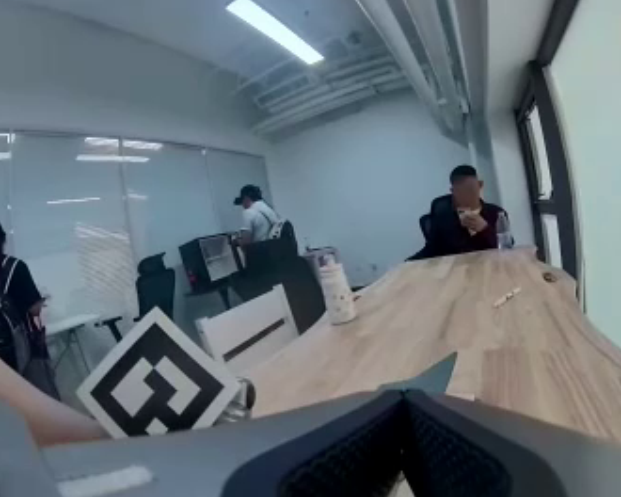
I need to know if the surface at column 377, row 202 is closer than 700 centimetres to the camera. yep
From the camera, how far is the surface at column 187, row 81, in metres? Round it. 3.23
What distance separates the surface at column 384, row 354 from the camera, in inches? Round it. 20
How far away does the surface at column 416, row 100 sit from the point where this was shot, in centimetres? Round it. 317
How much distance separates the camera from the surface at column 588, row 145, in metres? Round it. 0.79
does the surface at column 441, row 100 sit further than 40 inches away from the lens yep
